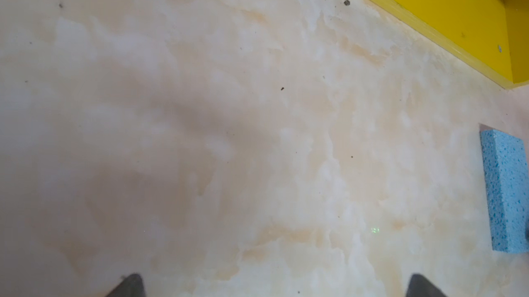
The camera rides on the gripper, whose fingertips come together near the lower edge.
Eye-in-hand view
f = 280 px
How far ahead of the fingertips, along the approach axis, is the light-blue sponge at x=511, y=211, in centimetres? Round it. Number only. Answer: 16
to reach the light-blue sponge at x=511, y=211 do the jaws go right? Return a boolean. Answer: true
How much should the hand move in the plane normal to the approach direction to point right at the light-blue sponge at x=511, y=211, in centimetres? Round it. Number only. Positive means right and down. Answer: [26, 12]
